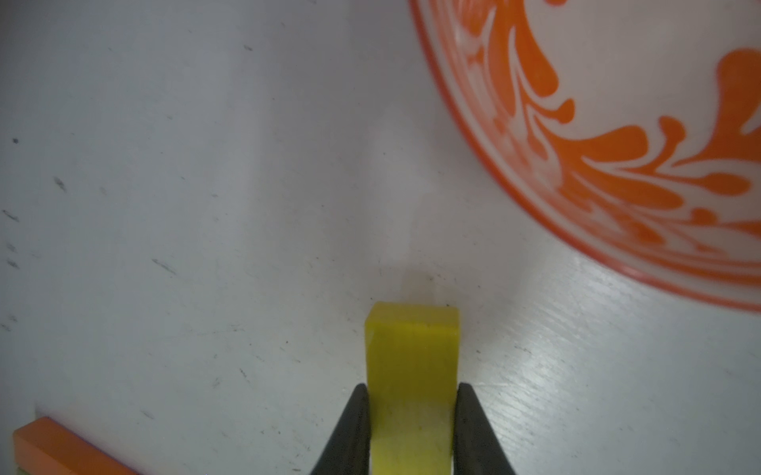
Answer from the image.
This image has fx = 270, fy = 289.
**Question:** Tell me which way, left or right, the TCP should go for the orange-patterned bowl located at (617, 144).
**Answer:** right

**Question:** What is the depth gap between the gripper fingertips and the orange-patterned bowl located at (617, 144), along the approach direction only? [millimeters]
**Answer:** 25

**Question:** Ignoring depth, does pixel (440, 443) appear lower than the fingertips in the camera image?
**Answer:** yes

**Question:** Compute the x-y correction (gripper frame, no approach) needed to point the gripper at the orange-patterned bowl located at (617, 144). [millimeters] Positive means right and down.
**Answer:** 64, -77

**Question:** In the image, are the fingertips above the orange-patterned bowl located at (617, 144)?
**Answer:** no

